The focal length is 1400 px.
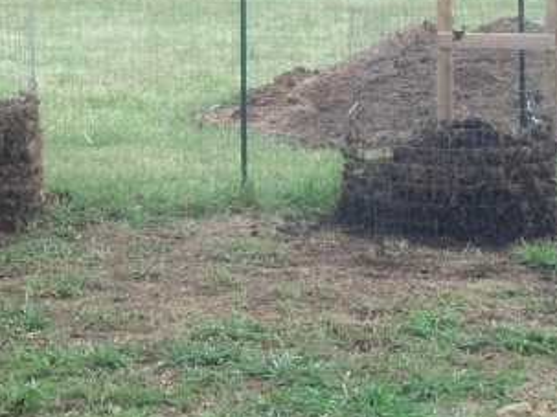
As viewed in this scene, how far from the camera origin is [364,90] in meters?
13.2

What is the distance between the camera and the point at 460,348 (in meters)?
6.49

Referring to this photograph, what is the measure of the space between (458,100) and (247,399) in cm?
747

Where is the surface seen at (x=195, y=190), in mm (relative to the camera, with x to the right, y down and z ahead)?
(-583, -130, 9846)

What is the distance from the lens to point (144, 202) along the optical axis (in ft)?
31.1

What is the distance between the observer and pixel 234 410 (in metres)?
5.65

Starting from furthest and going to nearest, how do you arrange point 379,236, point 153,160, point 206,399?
point 153,160 > point 379,236 > point 206,399

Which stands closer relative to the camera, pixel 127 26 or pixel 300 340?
pixel 300 340

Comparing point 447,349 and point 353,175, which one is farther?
point 353,175

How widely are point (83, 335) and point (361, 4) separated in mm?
7705

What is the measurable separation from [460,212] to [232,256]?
4.73ft

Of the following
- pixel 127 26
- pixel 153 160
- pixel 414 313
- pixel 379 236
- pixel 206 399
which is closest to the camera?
pixel 206 399

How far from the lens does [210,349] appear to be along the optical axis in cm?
633

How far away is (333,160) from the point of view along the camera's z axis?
11.1 meters

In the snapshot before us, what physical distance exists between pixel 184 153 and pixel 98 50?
7752 mm

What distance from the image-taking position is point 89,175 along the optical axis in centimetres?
1035

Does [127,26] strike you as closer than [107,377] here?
No

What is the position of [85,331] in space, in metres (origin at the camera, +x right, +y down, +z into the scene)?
(-0.93, 0.59, 6.70)

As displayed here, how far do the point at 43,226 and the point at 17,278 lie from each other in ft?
3.70

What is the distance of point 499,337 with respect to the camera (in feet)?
21.7

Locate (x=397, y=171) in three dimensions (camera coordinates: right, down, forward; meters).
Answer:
(0.73, -0.23, 8.65)

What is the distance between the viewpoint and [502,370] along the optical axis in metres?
6.17

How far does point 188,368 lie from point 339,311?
116 cm
